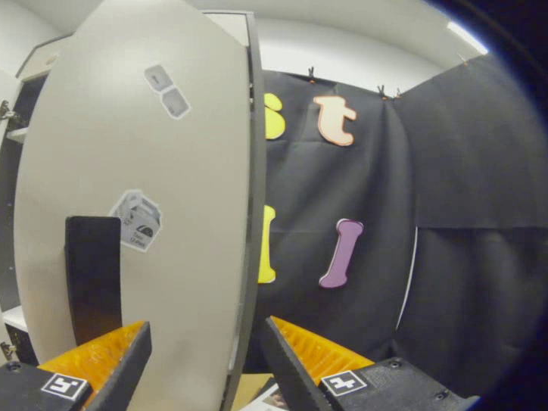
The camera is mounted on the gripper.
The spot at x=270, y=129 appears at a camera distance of 95.0 centimetres.
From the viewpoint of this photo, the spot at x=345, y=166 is 94.9 centimetres away.
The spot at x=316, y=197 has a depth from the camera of 92.2 centimetres.
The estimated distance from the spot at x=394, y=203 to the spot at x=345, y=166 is 27.0 centimetres.
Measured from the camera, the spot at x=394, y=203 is 92.6 centimetres away.
